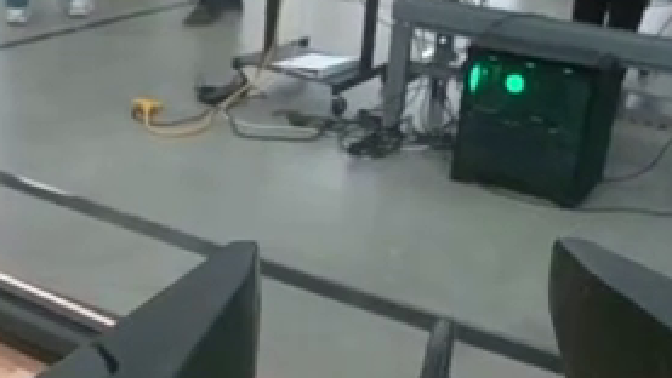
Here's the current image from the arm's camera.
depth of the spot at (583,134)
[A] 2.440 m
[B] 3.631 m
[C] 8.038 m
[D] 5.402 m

[A]

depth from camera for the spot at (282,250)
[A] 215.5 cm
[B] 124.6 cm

[A]

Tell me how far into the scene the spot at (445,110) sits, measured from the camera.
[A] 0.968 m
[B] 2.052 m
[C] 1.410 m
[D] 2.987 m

[D]

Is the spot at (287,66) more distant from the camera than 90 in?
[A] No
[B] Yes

[B]

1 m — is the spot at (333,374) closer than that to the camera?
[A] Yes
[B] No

[B]

